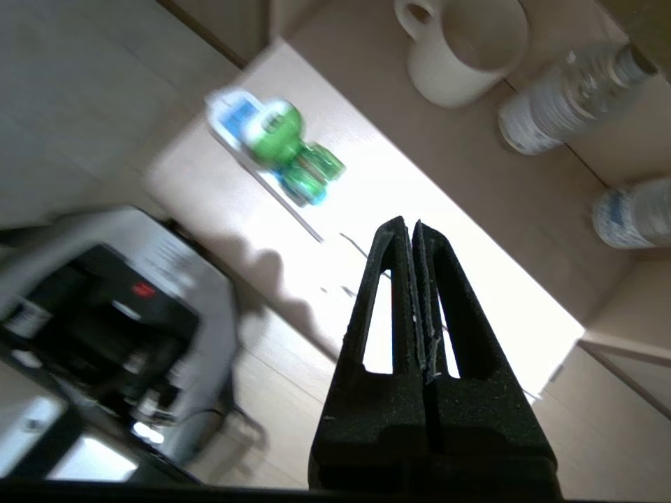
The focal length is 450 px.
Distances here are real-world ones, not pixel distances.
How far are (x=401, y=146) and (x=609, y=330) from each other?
316 mm

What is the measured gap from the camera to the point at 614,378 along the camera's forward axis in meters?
1.40

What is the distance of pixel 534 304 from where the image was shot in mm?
515

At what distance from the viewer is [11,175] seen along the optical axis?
1.27 meters

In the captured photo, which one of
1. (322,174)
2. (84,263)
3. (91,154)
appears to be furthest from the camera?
(91,154)

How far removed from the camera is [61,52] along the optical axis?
130.5 cm

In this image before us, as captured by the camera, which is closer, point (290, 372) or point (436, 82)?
point (436, 82)

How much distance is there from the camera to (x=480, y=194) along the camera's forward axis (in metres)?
0.52

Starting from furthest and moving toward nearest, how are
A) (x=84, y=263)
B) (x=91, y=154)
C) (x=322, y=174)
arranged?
(x=91, y=154), (x=84, y=263), (x=322, y=174)

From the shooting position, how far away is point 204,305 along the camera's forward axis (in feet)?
3.21

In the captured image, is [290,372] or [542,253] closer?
[542,253]

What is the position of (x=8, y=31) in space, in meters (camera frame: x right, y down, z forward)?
(-0.892, -0.602, 1.303)

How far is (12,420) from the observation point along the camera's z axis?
0.41m

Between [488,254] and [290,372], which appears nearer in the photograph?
[488,254]

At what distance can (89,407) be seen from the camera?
1.505 feet

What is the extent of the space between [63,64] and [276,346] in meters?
0.98

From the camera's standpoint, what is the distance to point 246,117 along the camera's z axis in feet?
1.55

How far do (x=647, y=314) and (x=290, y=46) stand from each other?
494 millimetres

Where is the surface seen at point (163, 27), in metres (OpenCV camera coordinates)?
(-0.468, -0.613, 1.268)

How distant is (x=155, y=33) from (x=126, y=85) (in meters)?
0.17

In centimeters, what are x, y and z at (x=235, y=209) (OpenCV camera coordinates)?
(-10.7, -4.5, 49.8)

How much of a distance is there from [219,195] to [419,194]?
0.22 m

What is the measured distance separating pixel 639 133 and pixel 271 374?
102.3cm
